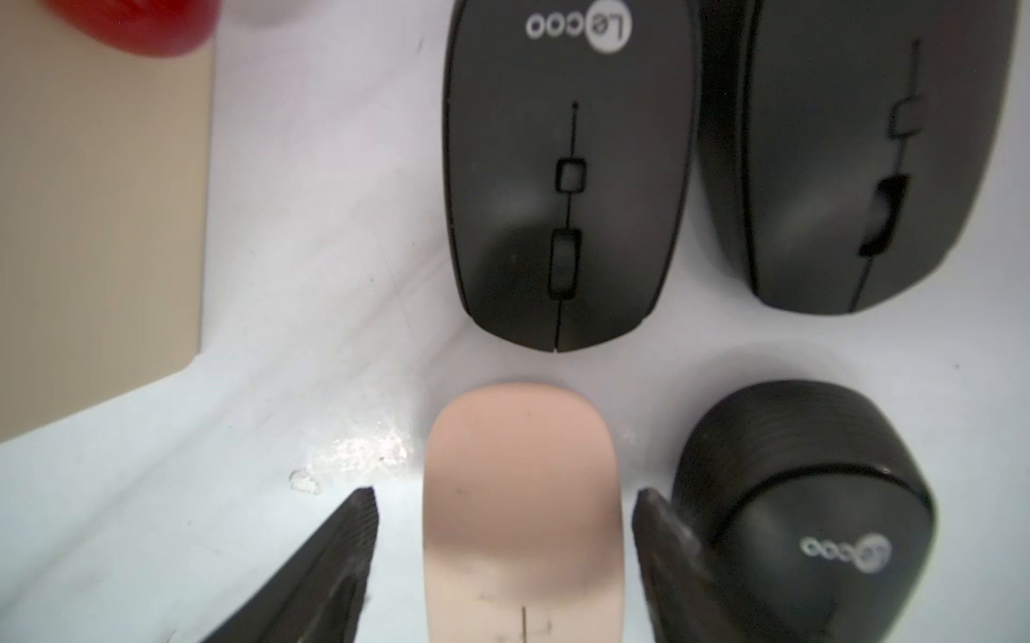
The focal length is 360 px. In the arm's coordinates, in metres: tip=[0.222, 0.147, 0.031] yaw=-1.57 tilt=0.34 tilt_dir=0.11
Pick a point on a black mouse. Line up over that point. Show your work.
Black mouse: at (570, 97)
Going straight down, the gripper lands at: (505, 513)
Error right in the picture ≈ 0.013 m
Error up in the picture ≈ 0.094 m
Picture right, in the arm's axes = (cos(yaw), sin(yaw)) = (cos(-1.57), sin(-1.57)) = (0.001, -1.000)
Picture up, in the arm's axes = (-sin(yaw), cos(yaw)) = (1.000, 0.001)
Move = error right · picture right + error up · picture up = 0.013 · (0.001, -1.000) + 0.094 · (1.000, 0.001) = (0.094, -0.013) m
New position = tip + move = (0.222, 0.147) + (0.094, -0.013) = (0.316, 0.134) m
Length of the move = √(0.094² + (-0.013)²) = 0.095 m
Lined up before the move (within 0.02 m)? 0.095 ≥ 0.02, so no
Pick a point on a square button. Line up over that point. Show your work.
Square button: at (910, 110)
Going straight down, the gripper lands at: (505, 513)
Error right in the picture ≈ 0.083 m
Error up in the picture ≈ 0.091 m
Picture right, in the arm's axes = (cos(yaw), sin(yaw)) = (cos(-1.57), sin(-1.57)) = (0.001, -1.000)
Picture up, in the arm's axes = (-sin(yaw), cos(yaw)) = (1.000, 0.001)
Move = error right · picture right + error up · picture up = 0.083 · (0.001, -1.000) + 0.091 · (1.000, 0.001) = (0.091, -0.083) m
New position = tip + move = (0.222, 0.147) + (0.091, -0.083) = (0.313, 0.064) m
Length of the move = √(0.091² + (-0.083)²) = 0.123 m
Lined up before the move (within 0.02 m)? 0.123 ≥ 0.02, so no
